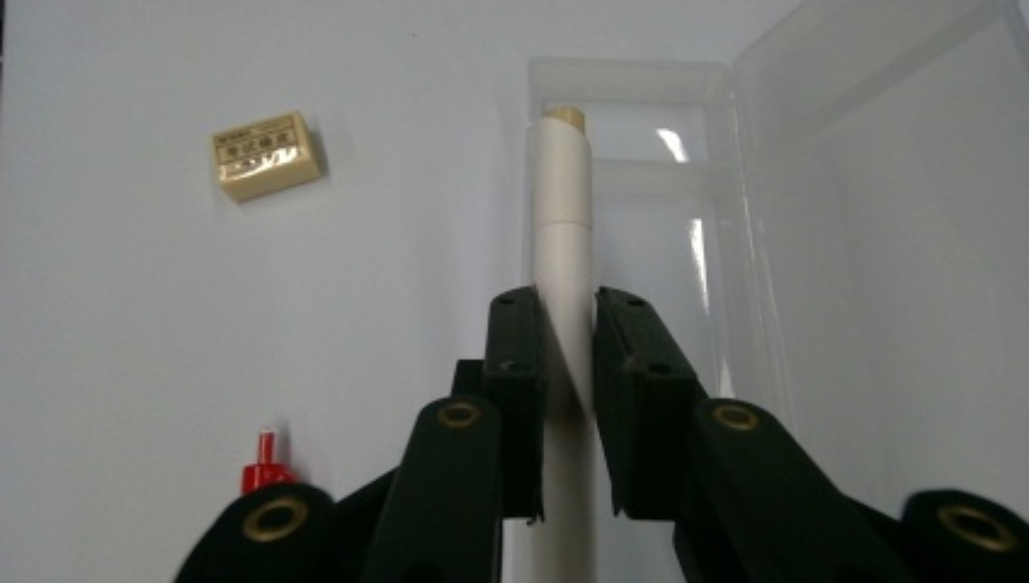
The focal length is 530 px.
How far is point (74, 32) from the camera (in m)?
0.21
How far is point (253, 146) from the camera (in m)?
0.18
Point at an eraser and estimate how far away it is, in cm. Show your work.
Position in the image: (265, 163)
Opposite edges: (216, 170), (309, 144)
Size in pixels = √((309 − 216)² + (170 − 144)²) = 97 px
True size ≈ 3.2 cm
Depth = focal length × true size / size in pixels = 530 × 3.2 / 97 = 17.5 cm
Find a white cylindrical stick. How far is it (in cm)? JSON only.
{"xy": [561, 207], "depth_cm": 9.4}
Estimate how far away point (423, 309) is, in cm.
17.5
